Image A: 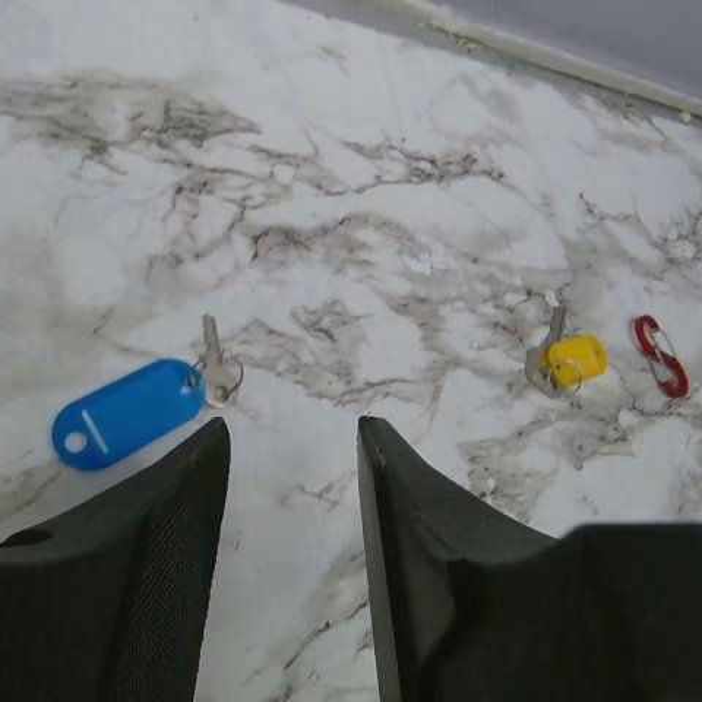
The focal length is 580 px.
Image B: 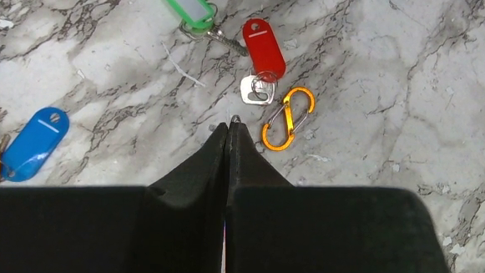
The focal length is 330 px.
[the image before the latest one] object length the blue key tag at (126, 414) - 1.9 inches
